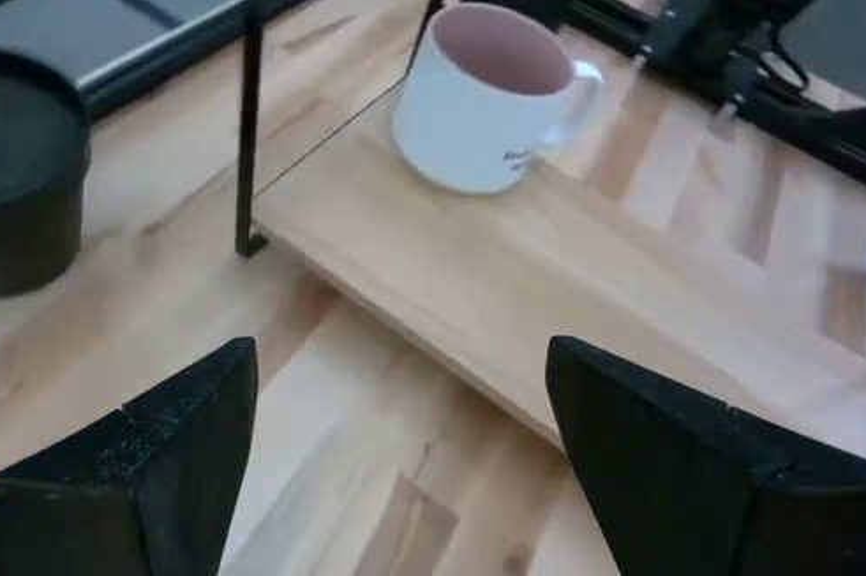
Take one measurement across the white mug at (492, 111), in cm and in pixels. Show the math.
Real size ≈ 12.0 cm
Edge pixels: (461, 191), (530, 19)
Size in the image = √((530 − 461)² + (191 − 19)²) = 185 px
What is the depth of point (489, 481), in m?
0.329
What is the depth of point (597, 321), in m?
0.361
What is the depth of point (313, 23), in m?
0.555
